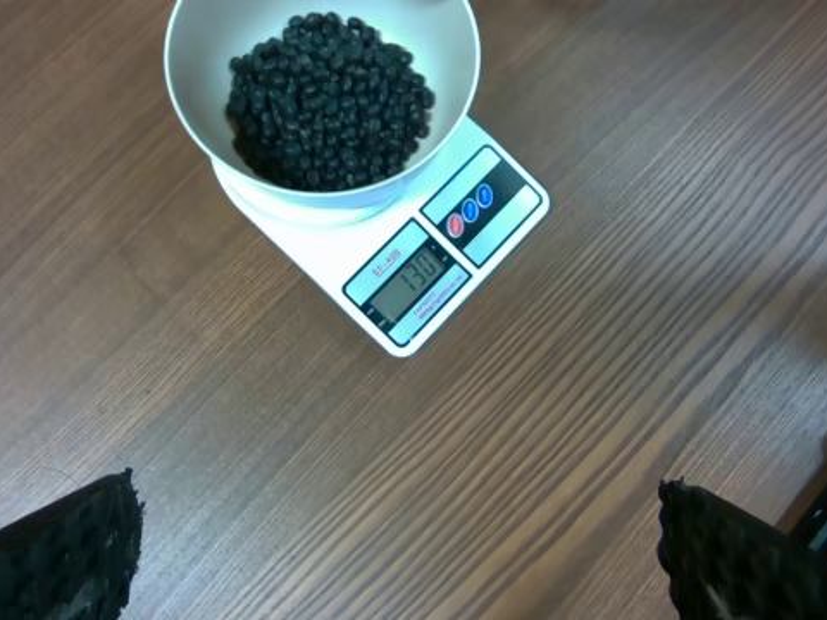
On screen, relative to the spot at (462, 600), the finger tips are higher.
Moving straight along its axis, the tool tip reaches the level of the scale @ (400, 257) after 10.6 in.
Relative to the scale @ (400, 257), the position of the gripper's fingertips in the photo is lower.
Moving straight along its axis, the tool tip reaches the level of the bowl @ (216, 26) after 11.4 in.
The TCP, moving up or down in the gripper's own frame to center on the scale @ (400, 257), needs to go 2.2 in down.
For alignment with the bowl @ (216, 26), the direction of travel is left.
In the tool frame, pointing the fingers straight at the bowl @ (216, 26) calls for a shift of 4.4 in left and 3.1 in up.
